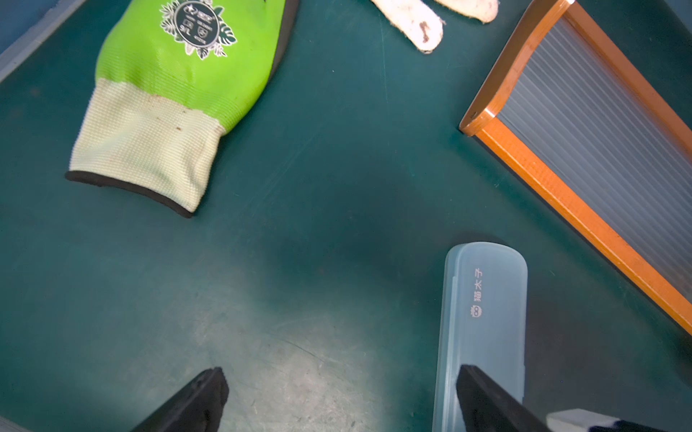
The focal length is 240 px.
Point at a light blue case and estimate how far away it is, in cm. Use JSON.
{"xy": [486, 273], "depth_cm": 20.2}
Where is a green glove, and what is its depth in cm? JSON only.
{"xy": [188, 57], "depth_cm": 16.5}
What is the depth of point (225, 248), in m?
0.176
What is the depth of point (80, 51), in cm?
16.6
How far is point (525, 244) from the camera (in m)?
0.233
